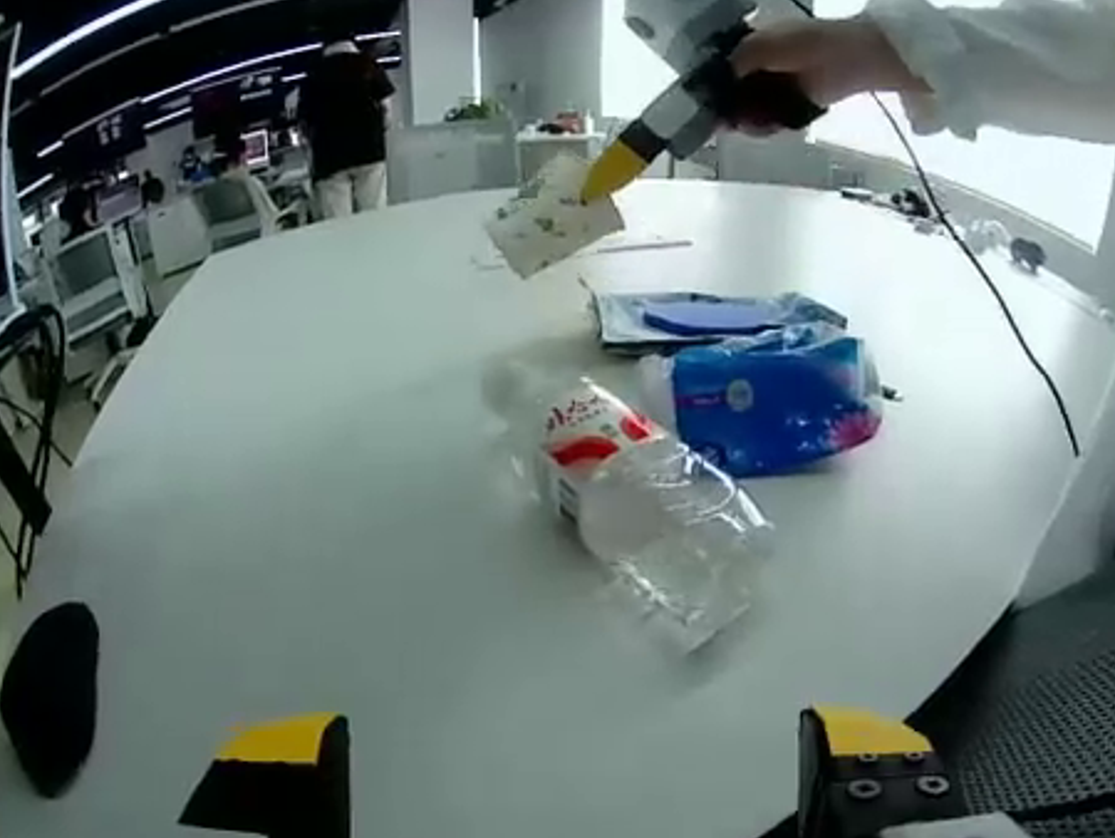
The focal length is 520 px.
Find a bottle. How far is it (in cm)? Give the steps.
Pixel: (682, 536)
Opposite edges: (575, 527), (676, 439)
Span in pixels = sqrt((676 - 575)^2 + (527 - 439)^2) = 134 px
Actual span: about 5.5 cm
Distance from the camera = focal length * actual span / span in pixels = 520 * 5.5 / 134 = 21.3 cm
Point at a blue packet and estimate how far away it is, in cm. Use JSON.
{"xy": [781, 400], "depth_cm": 29.0}
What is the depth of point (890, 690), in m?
0.18
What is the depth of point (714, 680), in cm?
18.8
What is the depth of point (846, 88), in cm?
21.8
